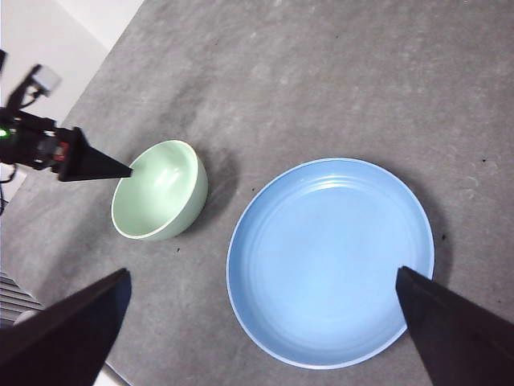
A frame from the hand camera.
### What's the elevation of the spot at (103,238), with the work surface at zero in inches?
It's 0.0 in up.

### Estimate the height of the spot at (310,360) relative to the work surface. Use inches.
Its height is 0.7 in.

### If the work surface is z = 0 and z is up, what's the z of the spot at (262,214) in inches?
Its height is 0.7 in.

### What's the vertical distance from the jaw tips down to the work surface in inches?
I'd estimate 8.8 in.

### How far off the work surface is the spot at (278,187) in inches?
It's 0.8 in up.

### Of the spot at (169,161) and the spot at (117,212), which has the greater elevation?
It's the spot at (117,212).

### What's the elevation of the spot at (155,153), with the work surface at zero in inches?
Its height is 1.4 in.

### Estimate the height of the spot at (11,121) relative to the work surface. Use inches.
It's 7.7 in up.

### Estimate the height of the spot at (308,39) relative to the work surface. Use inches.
Its height is 0.0 in.

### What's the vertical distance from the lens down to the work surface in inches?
The camera is at 13.1 in.

